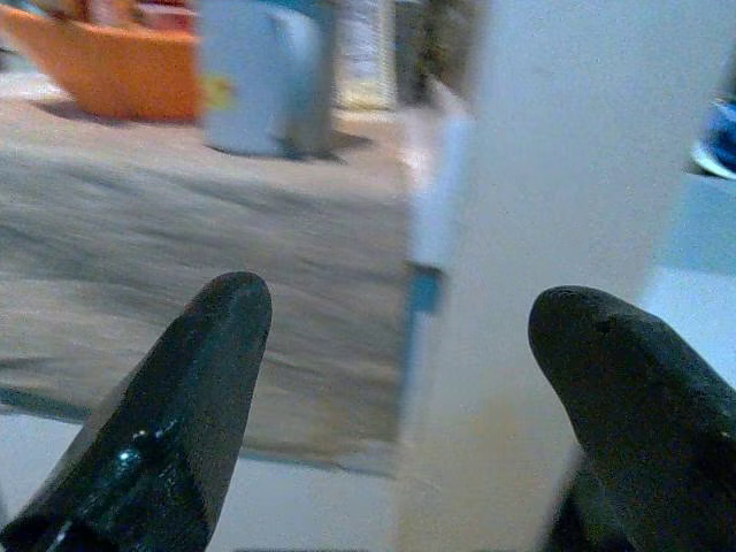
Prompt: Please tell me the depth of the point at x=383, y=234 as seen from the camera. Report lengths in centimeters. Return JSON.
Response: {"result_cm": 22.1}

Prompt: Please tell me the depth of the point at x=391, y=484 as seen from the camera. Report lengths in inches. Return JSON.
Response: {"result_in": 12.2}

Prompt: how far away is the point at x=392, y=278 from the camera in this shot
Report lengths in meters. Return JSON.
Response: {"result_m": 0.230}

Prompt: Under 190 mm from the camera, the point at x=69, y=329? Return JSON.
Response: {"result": false}

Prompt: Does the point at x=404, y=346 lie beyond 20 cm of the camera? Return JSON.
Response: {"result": true}

